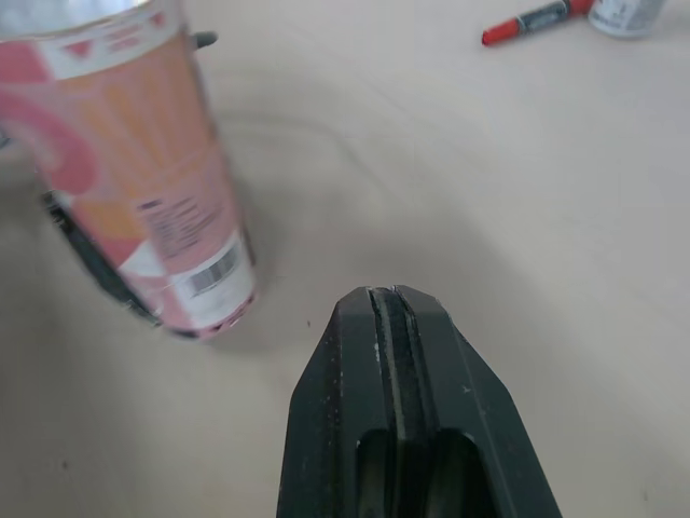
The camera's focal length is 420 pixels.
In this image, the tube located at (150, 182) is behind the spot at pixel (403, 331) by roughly 7 centimetres.
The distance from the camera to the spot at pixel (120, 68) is 12 centimetres.
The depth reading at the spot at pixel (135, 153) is 14 centimetres.
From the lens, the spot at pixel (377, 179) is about 30 centimetres away.
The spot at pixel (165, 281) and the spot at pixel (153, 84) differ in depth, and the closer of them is the spot at pixel (153, 84).
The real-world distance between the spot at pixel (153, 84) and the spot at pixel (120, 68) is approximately 1 centimetre.
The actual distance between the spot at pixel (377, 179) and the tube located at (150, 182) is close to 18 centimetres.
